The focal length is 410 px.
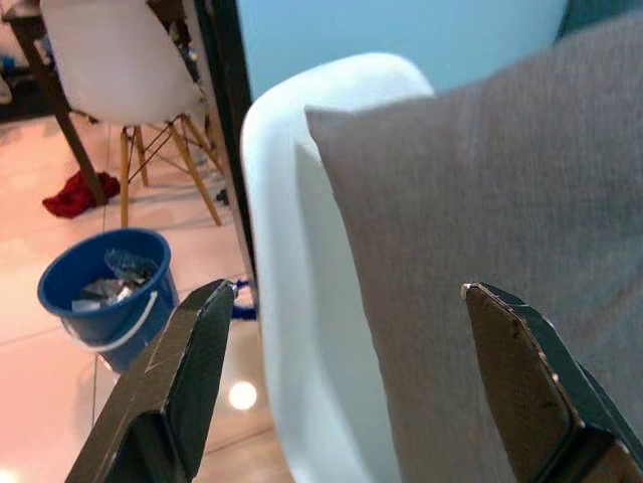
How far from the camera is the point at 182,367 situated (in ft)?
0.239

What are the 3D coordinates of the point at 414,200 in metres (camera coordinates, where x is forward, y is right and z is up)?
(0.241, 0.052, 0.023)

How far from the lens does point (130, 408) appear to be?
65mm

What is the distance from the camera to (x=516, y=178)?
215 millimetres

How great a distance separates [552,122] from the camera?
20.5 centimetres

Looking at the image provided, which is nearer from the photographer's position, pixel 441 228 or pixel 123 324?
pixel 441 228

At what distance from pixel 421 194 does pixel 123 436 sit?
8.08 inches

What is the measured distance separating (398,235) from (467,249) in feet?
0.134

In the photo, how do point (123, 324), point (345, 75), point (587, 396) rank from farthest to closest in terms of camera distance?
point (123, 324) > point (345, 75) > point (587, 396)

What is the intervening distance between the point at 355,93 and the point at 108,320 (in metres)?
0.679

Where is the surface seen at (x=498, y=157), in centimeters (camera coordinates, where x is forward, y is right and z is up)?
(21.9, 9.3, 4.4)

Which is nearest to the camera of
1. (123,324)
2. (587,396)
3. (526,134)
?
(587,396)

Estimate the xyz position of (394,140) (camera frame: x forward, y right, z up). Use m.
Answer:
(0.249, 0.042, 0.060)

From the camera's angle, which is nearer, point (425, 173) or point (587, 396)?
point (587, 396)

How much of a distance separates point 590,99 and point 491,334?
0.164m

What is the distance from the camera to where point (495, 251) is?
225mm

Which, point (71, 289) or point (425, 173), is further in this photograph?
point (71, 289)

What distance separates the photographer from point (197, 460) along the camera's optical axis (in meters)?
0.079

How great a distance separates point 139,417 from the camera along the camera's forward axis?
0.065m

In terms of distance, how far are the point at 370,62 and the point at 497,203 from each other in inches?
9.54

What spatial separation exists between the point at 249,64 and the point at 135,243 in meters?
0.648

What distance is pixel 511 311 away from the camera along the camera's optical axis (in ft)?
0.290

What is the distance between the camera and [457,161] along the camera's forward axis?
0.229m
